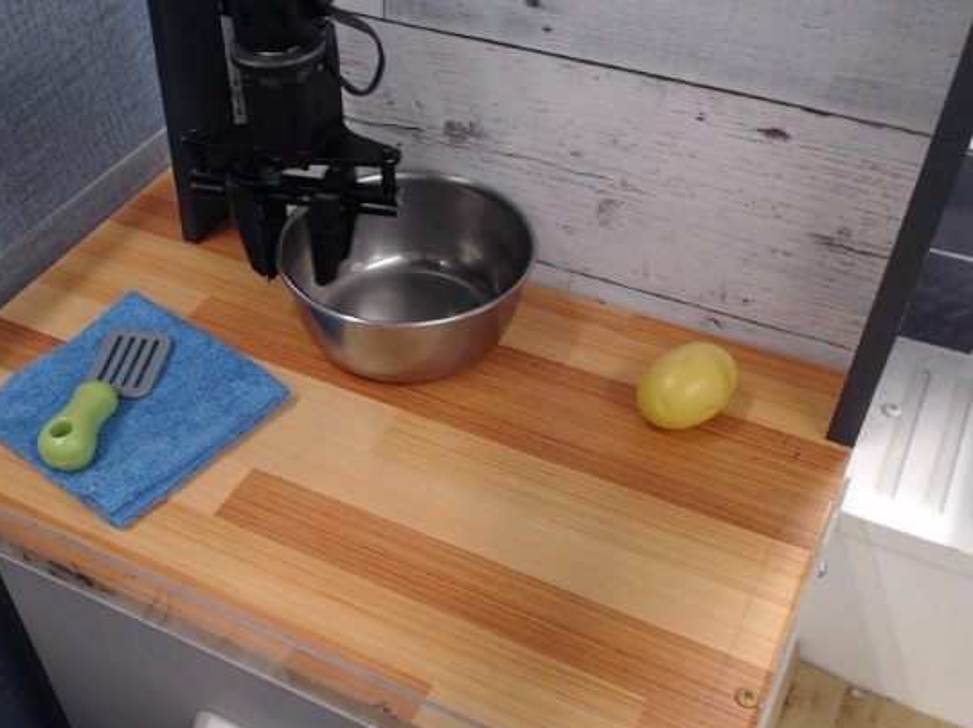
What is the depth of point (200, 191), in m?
0.510
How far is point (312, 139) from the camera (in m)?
0.469
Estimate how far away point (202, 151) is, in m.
0.498
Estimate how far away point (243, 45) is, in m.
0.445
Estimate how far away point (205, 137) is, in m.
0.493
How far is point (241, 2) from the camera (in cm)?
43.3
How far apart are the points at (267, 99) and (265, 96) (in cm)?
0.2
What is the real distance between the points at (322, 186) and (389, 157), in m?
0.038
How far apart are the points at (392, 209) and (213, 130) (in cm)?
9.2
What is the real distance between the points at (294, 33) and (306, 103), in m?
0.030
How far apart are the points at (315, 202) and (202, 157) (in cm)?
5.7
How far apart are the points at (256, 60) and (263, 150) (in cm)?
4.4
